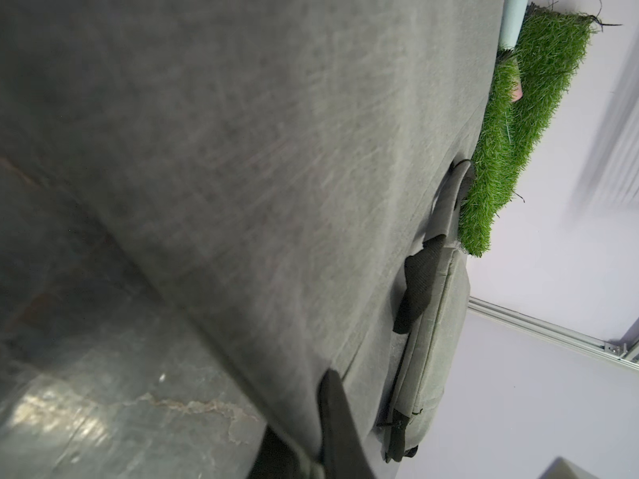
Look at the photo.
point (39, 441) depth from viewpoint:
73 millimetres.
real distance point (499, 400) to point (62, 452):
969 millimetres.
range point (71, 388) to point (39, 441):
15 millimetres.
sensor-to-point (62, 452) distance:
79 millimetres.
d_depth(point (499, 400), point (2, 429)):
714 millimetres.
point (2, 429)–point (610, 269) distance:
908 millimetres.
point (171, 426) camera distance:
110 millimetres.
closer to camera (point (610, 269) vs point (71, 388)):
Point (71, 388).
